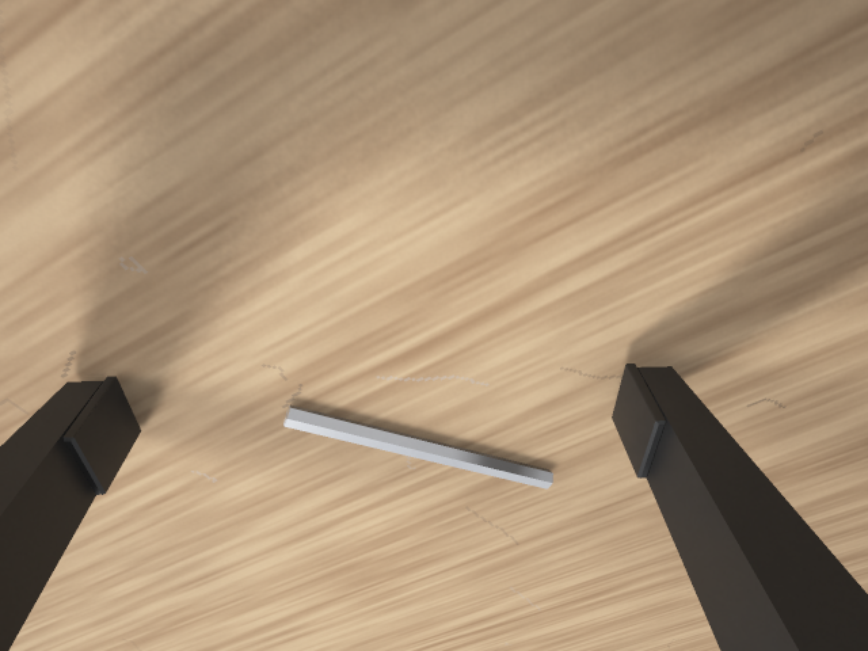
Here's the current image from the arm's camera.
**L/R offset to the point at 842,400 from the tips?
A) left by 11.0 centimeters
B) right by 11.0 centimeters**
B

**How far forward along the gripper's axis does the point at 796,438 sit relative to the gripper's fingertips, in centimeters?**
0.5 centimeters

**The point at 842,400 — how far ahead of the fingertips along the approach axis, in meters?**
0.006 meters

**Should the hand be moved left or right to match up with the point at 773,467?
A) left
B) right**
B

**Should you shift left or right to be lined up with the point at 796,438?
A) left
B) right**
B

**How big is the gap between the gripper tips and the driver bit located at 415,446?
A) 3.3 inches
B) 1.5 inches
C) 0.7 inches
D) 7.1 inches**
C

